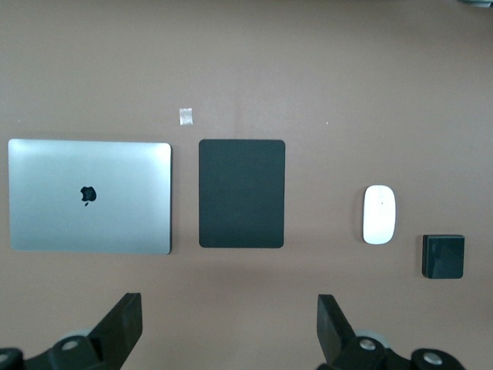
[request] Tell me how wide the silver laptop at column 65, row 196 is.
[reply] about 0.208 m
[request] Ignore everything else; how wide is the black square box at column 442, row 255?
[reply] about 0.078 m
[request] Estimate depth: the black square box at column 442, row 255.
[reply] about 0.574 m
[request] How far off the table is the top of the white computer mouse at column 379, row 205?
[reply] about 0.017 m
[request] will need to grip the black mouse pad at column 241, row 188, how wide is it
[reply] about 0.160 m
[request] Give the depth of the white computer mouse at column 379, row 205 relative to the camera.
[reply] about 0.556 m
